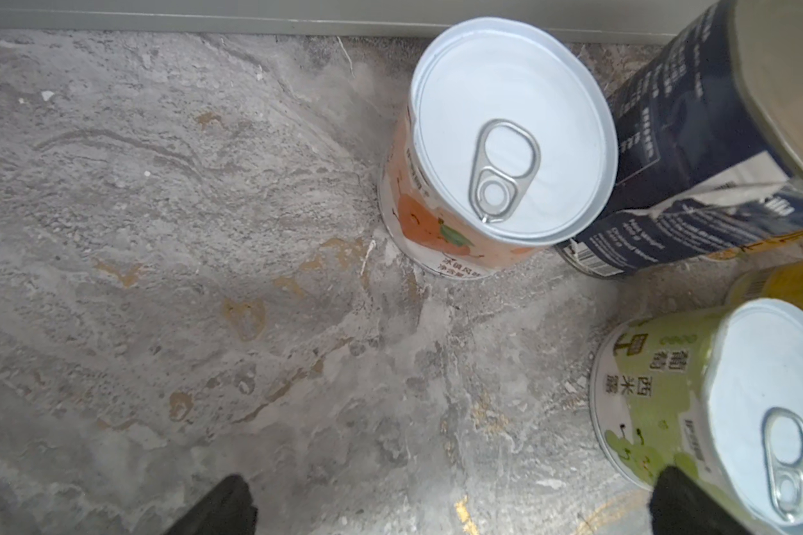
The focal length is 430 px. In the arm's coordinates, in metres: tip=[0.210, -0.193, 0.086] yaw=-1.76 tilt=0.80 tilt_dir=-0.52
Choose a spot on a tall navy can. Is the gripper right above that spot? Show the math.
Tall navy can: pixel (768, 132)
Going straight down, the gripper lands at: (383, 449)
Offset right in the image ≈ 0.077 m
Offset up in the image ≈ 0.081 m
Image right, in the arm's axes = (cos(yaw), sin(yaw)) = (cos(-1.76), sin(-1.76)) = (-0.188, -0.982)
Image up, in the arm's axes = (-sin(yaw), cos(yaw)) = (0.982, -0.188)
Move = offset right × image right + offset up × image up = 0.077 × (-0.188, -0.982) + 0.081 × (0.982, -0.188) = (0.065, -0.091) m
Target = tip + move = (0.210, -0.193) + (0.065, -0.091) = (0.275, -0.284) m
Length of the move = √(0.065² + (-0.091)²) = 0.112 m
Lined up (within 0.02 m)? 0.112 ≥ 0.02, so no
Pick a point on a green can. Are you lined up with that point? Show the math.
Green can: pixel (721, 388)
Going straight down, the gripper lands at: (383, 449)
Offset right in the image ≈ 0.104 m
Offset up in the image ≈ 0.021 m
Image right, in the arm's axes = (cos(yaw), sin(yaw)) = (cos(-1.76), sin(-1.76)) = (-0.188, -0.982)
Image up, in the arm's axes = (-sin(yaw), cos(yaw)) = (0.982, -0.188)
Move = offset right × image right + offset up × image up = 0.104 × (-0.188, -0.982) + 0.021 × (0.982, -0.188) = (0.001, -0.106) m
Target = tip + move = (0.210, -0.193) + (0.001, -0.106) = (0.211, -0.299) m
Length of the move = √(0.001² + (-0.106)²) = 0.106 m
Lined up (within 0.02 m)? 0.106 ≥ 0.02, so no
